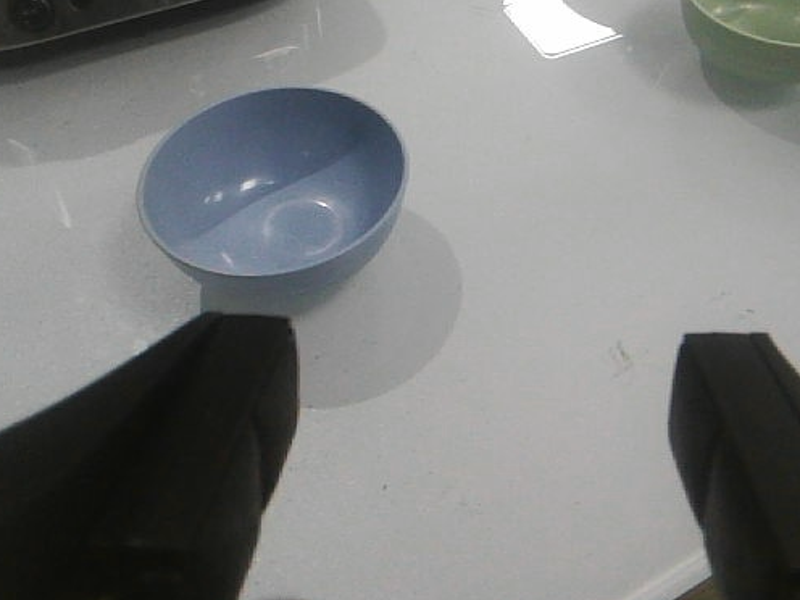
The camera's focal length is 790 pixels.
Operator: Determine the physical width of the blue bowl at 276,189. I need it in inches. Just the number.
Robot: 5.0
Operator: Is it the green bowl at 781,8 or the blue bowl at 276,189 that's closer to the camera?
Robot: blue bowl
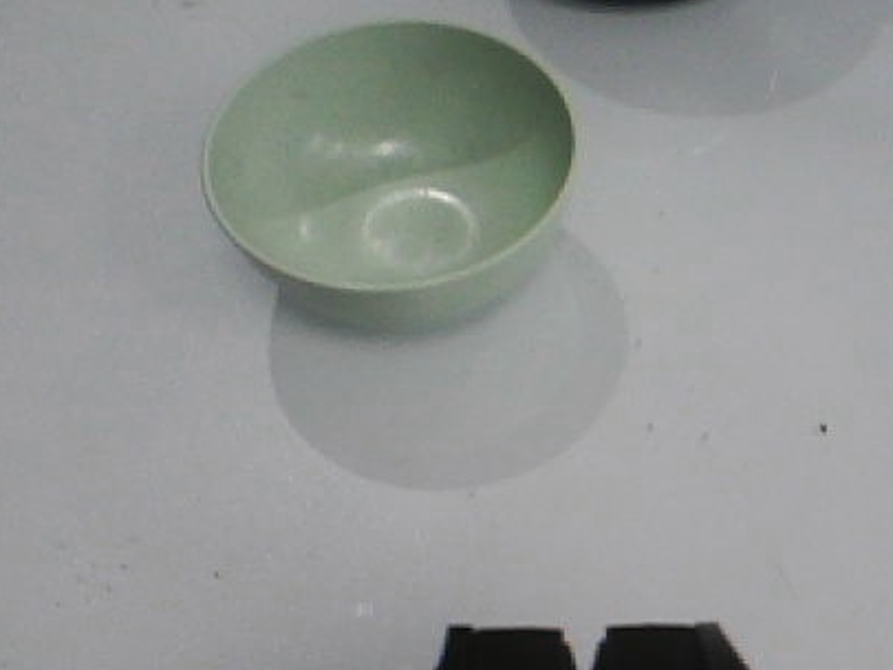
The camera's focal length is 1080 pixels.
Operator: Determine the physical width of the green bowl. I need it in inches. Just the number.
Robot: 5.4
